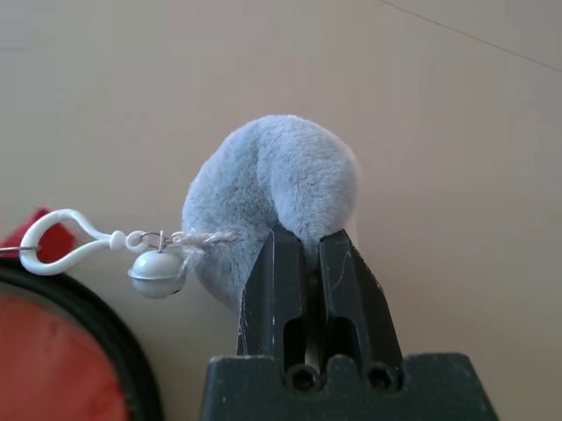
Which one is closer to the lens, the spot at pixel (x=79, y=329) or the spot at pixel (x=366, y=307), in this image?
The spot at pixel (x=366, y=307)
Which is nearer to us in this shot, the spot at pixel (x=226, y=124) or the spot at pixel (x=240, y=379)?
The spot at pixel (x=240, y=379)
